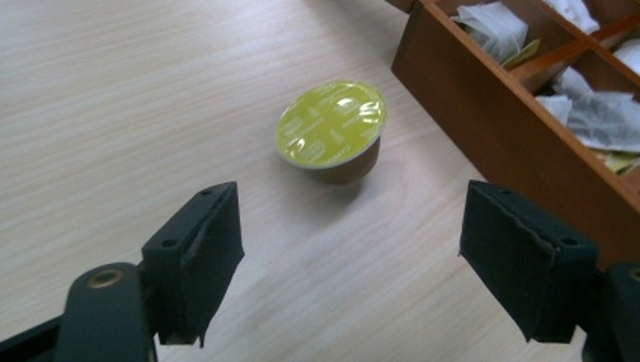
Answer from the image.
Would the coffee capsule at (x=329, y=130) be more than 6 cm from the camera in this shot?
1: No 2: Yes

2

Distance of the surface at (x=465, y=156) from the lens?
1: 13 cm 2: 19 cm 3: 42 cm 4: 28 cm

2

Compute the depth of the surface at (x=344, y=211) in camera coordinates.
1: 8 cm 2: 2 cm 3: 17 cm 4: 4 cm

3

